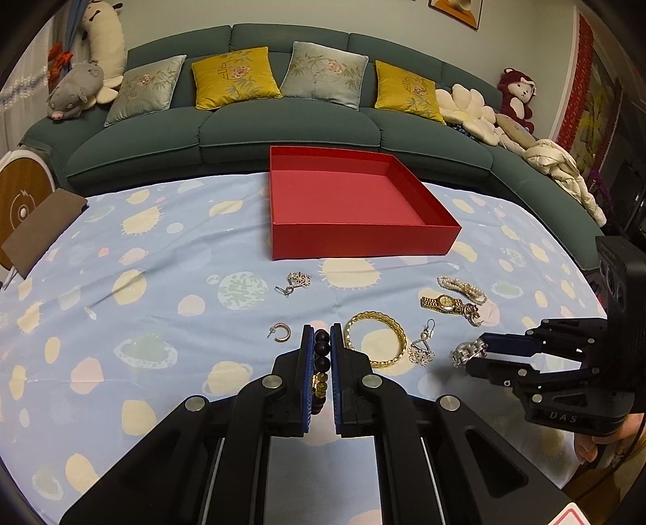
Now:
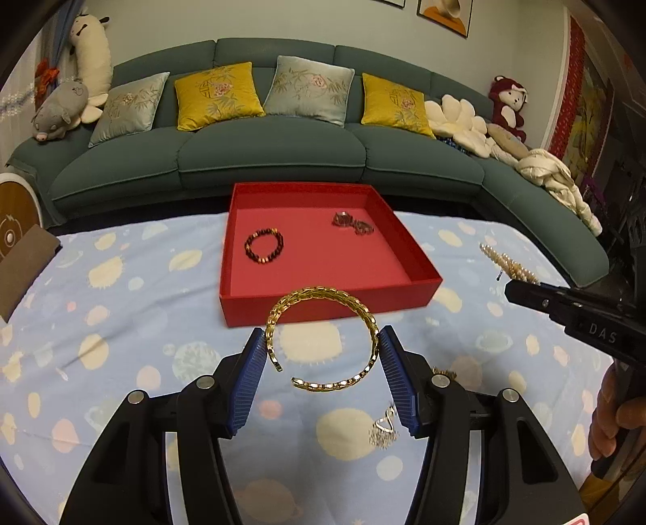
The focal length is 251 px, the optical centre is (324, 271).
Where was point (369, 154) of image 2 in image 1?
[383, 136]
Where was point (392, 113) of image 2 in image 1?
[405, 99]
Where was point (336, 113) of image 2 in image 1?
[351, 97]
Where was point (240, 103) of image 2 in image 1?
[258, 84]
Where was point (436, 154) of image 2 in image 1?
[447, 138]
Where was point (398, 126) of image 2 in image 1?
[410, 111]
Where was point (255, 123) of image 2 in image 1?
[273, 103]
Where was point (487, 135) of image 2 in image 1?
[496, 125]
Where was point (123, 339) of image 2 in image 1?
[163, 273]
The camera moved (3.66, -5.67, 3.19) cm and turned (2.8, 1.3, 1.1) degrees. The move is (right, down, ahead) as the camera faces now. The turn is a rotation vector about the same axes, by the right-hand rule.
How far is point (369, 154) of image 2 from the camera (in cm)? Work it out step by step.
In image 1: (383, 136)
Lens distortion: too large to triangulate
Depth ≈ 89.0 cm
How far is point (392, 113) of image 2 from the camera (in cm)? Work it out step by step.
In image 1: (405, 99)
Lens distortion: too large to triangulate
Depth ≈ 108.6 cm
